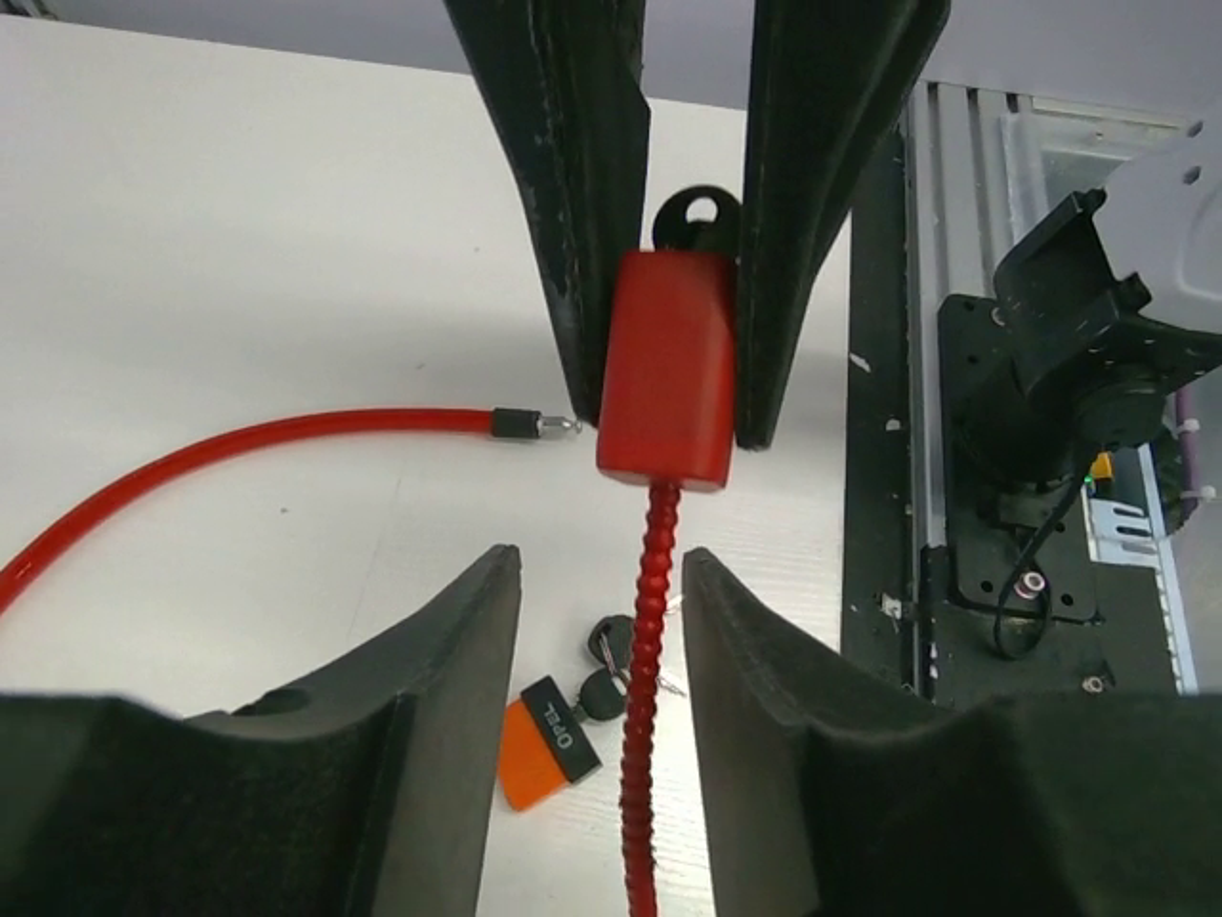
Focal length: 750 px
Input: Would you mind estimating how wide the red lock is? Roughly is fine.
Output: 17 mm.
Input: how long the red lock is?
[A] 13 mm
[B] 20 mm
[C] 31 mm
Output: C
Input: Nearer to camera: the key near (600, 702), or the red lock?
[A] the red lock
[B] the key
Output: A
Input: What distance separates the key near (600, 702) from the red lock near (669, 386)?
[A] 179 mm
[B] 264 mm
[C] 122 mm
[D] 82 mm
Output: B
